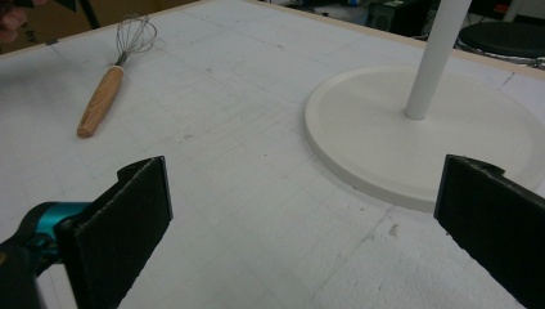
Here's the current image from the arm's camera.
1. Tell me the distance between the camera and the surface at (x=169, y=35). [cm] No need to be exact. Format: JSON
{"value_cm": 50}
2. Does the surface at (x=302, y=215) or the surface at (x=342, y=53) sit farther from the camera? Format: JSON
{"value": "surface at (x=342, y=53)"}
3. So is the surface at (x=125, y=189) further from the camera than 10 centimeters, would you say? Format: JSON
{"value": false}
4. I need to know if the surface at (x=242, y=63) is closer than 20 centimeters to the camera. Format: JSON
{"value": false}
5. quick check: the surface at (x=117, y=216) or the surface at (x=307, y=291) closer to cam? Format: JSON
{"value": "surface at (x=117, y=216)"}
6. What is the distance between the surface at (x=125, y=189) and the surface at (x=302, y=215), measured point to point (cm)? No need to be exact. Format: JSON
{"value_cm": 15}
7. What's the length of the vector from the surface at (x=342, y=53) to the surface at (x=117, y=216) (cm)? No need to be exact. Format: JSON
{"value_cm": 39}
